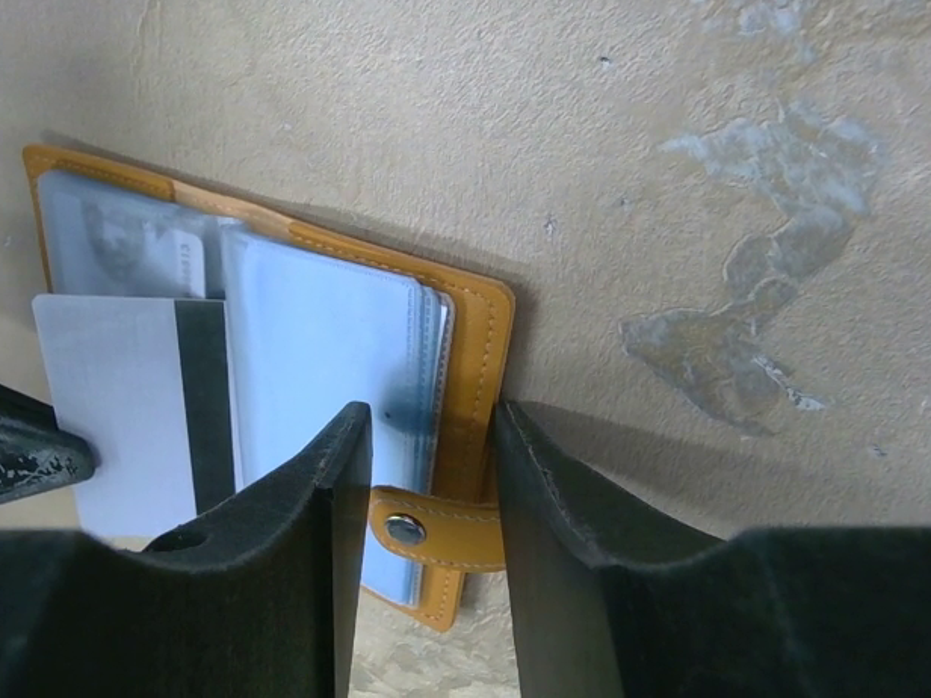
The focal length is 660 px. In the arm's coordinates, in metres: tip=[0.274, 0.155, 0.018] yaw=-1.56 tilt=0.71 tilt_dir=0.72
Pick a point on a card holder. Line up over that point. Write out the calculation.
Card holder: pixel (481, 298)
Going straight down, the gripper lands at: (431, 413)
Offset right in the image ≈ 0.009 m
Offset up in the image ≈ 0.028 m
Image right, in the arm's axes = (cos(yaw), sin(yaw)) = (cos(-1.56), sin(-1.56)) = (0.011, -1.000)
Image up, in the arm's axes = (-sin(yaw), cos(yaw)) = (1.000, 0.011)
Move = offset right * image right + offset up * image up = 0.009 * (0.011, -1.000) + 0.028 * (1.000, 0.011) = (0.028, -0.009) m
Goal = tip + move = (0.274, 0.155) + (0.028, -0.009) = (0.302, 0.146) m
Length of the move = sqrt(0.028^2 + (-0.009)^2) = 0.029 m
Lined up to begin with (within 0.02 m)? 0.029 >= 0.02, so no
